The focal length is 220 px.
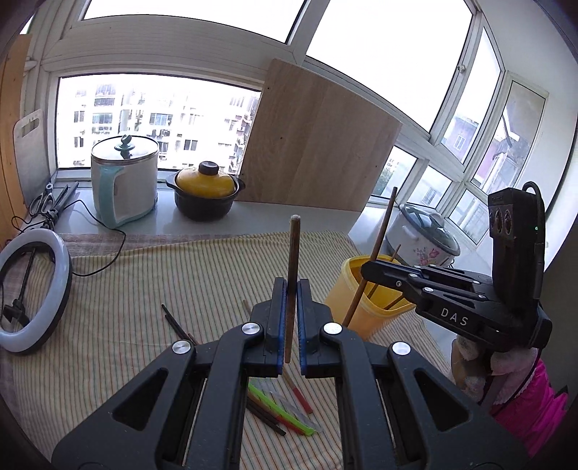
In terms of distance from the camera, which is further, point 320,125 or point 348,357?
point 320,125

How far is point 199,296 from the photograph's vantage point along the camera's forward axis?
34.6cm

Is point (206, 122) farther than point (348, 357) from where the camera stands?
Yes

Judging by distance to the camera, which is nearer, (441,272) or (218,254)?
(441,272)

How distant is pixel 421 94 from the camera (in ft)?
2.508

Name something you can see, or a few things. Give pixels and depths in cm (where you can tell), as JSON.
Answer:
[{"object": "ring light", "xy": [32, 293]}, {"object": "brown wooden chopstick", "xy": [292, 274], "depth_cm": 12.1}, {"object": "yellow-lidded black pot", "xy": [206, 195], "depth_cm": 46.3}, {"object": "white rice cooker", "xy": [423, 231], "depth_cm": 57.3}, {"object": "leaning wooden board", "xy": [317, 144], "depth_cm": 62.5}, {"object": "yellow container", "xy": [371, 300]}]

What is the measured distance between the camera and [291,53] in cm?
44.4

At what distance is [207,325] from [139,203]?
0.295 meters

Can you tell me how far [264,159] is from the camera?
23.04 inches

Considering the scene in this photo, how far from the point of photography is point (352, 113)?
600 millimetres

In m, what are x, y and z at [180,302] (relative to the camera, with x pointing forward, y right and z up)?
(0.320, -0.179, -0.119)

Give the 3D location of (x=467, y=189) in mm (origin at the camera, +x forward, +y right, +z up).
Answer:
(1350, 1440, 324)

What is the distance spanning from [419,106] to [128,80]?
114.2 centimetres

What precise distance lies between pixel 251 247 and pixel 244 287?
0.118m

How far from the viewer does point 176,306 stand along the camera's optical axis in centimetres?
31.2

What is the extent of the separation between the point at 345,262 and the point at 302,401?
0.731ft

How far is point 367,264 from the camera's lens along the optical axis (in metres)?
0.187

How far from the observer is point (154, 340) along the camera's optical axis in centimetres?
25.4
